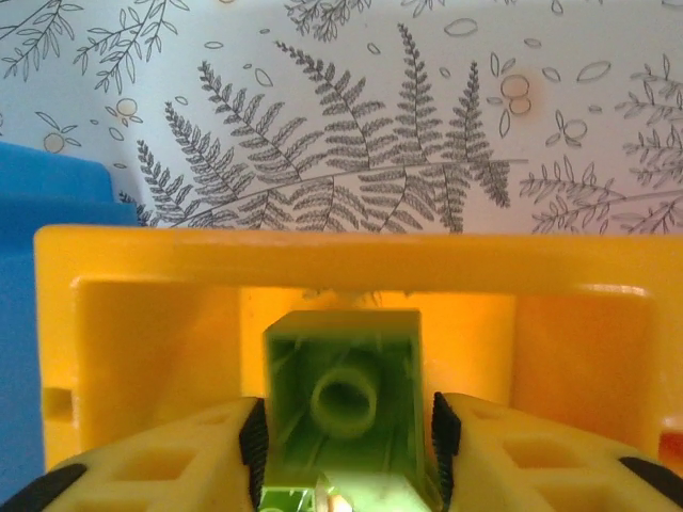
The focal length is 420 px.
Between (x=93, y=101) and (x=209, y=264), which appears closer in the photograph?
(x=209, y=264)

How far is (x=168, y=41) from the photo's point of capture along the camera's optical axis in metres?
0.15

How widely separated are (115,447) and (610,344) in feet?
0.30

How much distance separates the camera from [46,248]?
0.256ft

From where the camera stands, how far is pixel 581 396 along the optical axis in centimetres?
9.2

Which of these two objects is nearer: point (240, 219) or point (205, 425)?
point (205, 425)

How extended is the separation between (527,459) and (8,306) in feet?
0.41

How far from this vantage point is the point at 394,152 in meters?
0.14

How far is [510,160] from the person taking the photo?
0.14 m

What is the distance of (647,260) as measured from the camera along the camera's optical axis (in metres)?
0.07

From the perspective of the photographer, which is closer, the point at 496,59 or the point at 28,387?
the point at 28,387

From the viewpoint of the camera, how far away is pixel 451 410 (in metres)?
0.08

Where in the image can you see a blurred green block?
(342,364)

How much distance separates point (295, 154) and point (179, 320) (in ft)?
0.23

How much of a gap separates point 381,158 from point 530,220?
55 mm

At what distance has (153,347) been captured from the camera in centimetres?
10.1

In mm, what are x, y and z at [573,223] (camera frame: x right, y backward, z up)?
(77, -139, 11)

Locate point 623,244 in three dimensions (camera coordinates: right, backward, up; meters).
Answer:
(0.045, -0.067, 0.002)
